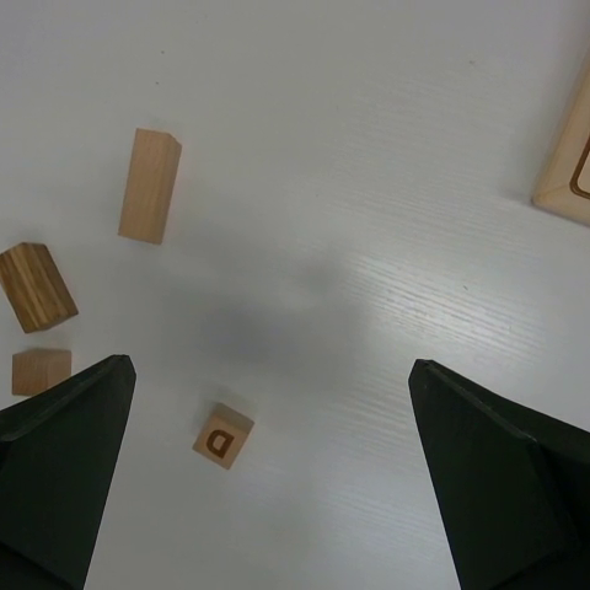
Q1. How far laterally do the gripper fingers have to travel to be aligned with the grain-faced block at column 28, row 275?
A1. Left by 171 mm

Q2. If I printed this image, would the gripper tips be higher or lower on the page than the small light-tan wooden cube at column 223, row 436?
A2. Higher

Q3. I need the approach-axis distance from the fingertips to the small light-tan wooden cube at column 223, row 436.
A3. 66 mm

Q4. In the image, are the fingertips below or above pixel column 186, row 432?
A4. Above

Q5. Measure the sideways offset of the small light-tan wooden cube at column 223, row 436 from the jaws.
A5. Left by 34 mm

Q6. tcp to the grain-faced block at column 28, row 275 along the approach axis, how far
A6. 156 mm

